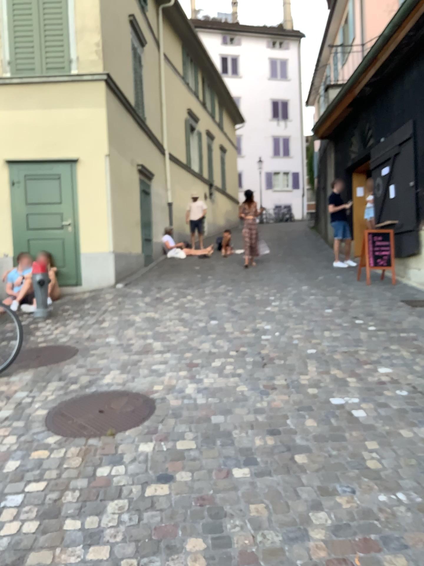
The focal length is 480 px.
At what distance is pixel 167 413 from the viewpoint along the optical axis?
3186 millimetres

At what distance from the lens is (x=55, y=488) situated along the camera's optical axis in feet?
7.82

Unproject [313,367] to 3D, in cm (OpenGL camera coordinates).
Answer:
(86, -75, -400)

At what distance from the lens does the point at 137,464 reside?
8.46 feet

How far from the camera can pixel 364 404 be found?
10.7ft

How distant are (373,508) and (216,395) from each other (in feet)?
4.85

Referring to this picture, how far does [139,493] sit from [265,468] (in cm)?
66

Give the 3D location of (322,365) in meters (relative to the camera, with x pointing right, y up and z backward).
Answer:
(0.94, -0.74, -4.05)

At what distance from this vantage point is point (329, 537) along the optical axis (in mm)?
1983

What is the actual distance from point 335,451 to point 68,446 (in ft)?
5.04

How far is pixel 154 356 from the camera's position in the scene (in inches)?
174

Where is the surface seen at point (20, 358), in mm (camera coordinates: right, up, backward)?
(-1753, -745, -4383)

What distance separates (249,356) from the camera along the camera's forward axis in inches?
171

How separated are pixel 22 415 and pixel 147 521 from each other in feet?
4.93

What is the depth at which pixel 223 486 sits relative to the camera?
7.76 feet

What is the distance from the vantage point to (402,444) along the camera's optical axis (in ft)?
8.97

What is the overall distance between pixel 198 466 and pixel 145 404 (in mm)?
904
